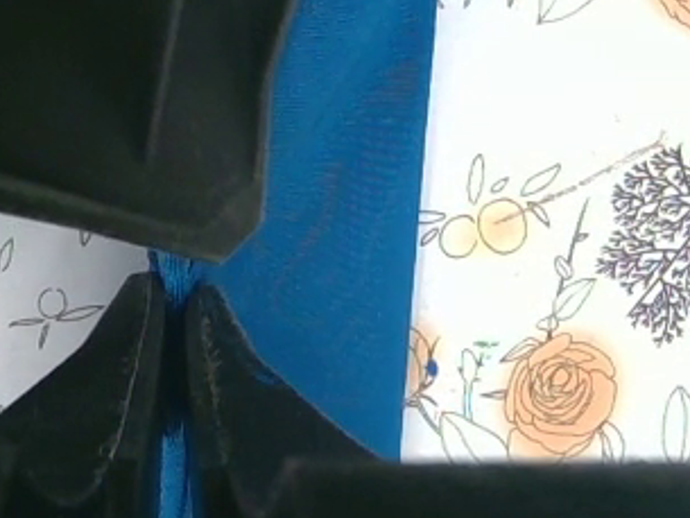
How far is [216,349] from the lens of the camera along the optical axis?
107 mm

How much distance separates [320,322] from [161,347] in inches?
3.02

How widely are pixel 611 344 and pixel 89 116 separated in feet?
0.53

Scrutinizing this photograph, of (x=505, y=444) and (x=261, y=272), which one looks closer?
(x=261, y=272)

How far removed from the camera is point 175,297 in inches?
5.23

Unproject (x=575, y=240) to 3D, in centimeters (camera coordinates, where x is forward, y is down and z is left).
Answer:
(21.2, -0.4, -5.1)

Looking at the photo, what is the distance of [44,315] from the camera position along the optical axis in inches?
7.56

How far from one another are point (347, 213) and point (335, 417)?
1.77 inches

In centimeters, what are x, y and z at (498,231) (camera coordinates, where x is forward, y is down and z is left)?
(20.8, -0.6, -3.4)

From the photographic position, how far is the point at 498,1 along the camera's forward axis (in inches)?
7.75

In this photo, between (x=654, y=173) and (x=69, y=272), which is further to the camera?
(x=654, y=173)

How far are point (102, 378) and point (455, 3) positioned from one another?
0.430 feet

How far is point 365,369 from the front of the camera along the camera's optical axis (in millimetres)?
197

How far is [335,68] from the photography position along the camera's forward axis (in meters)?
0.17

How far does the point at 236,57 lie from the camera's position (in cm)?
11.0

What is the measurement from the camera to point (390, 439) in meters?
0.21

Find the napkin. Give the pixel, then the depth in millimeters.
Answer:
(349, 96), 176 millimeters
